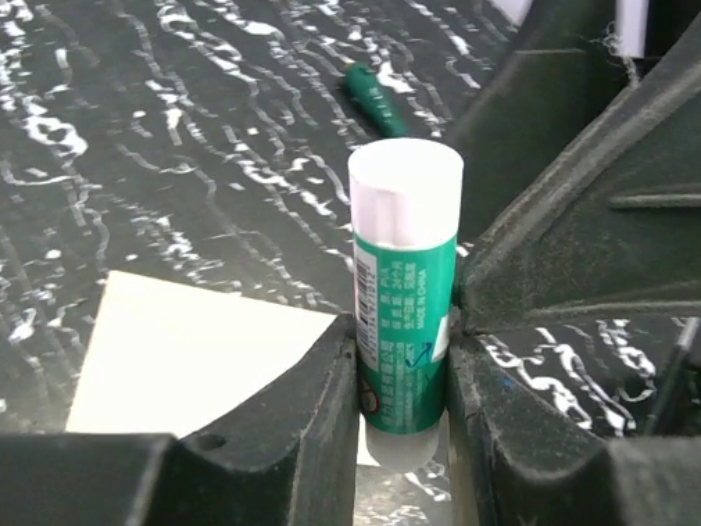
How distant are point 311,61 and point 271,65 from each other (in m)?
0.044

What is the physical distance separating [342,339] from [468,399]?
0.039 metres

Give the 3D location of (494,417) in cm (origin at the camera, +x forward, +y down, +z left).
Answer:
(8.4, 2.2, -2.1)

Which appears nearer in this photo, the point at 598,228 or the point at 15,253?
the point at 598,228

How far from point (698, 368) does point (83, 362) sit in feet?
1.819

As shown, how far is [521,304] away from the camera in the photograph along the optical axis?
0.114m

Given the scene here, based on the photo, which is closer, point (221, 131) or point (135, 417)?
point (135, 417)

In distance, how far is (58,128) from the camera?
18.38 inches

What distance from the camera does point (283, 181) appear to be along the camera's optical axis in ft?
1.704

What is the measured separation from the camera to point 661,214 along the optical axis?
11.4cm

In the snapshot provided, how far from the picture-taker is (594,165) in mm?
107

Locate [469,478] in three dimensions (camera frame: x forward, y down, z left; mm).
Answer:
(85, 31, -17)

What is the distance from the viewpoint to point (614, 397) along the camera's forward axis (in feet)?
1.814

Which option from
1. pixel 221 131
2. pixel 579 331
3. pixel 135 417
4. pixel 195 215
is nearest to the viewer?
pixel 135 417

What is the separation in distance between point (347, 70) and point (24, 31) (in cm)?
26.6

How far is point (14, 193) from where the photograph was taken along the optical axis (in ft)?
1.428

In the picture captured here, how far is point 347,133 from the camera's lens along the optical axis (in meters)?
0.569

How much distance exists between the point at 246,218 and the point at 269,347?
0.108 metres

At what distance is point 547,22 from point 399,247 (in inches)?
3.81

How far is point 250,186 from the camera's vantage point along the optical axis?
0.506m

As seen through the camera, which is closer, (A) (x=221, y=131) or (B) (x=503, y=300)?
(B) (x=503, y=300)

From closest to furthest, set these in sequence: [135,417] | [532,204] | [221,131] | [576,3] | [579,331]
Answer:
1. [532,204]
2. [576,3]
3. [135,417]
4. [221,131]
5. [579,331]

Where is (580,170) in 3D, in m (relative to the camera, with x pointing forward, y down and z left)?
(0.108, -0.017, -0.043)
